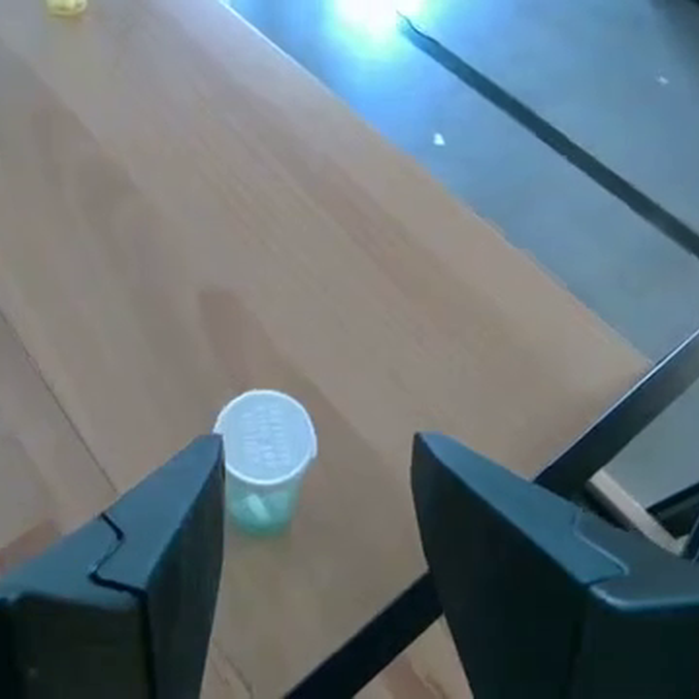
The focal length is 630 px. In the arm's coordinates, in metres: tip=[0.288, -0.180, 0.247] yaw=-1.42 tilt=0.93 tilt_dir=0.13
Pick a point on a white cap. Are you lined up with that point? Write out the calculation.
White cap: pixel (263, 426)
Going straight down, the gripper lands at: (291, 595)
Error right in the picture ≈ -0.011 m
Error up in the picture ≈ 0.030 m
Picture right, in the arm's axes = (cos(yaw), sin(yaw)) = (cos(-1.42), sin(-1.42)) = (0.150, -0.989)
Picture up, in the arm's axes = (-sin(yaw), cos(yaw)) = (0.989, 0.150)
Move = error right * picture right + error up * picture up = -0.011 * (0.150, -0.989) + 0.030 * (0.989, 0.150) = (0.028, 0.015) m
Goal = tip + move = (0.288, -0.180) + (0.028, 0.015) = (0.316, -0.165) m
Distance to move = sqrt(0.028^2 + 0.015^2) = 0.032 m
Lined up (within 0.02 m)? 0.032 >= 0.02, so no
